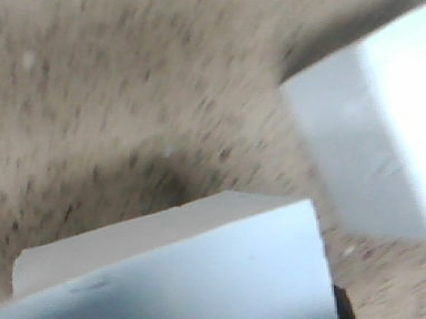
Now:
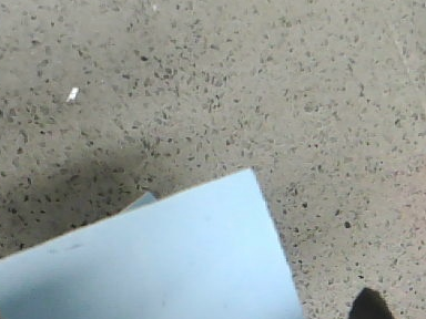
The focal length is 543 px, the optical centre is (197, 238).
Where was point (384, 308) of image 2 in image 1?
on the gripper
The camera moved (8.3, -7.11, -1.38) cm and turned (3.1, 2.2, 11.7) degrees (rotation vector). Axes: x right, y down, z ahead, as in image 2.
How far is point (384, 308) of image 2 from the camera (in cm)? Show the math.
Match in image 1: it moves with the camera, so can't triangulate
Estimated depth ≈ 10.5 cm
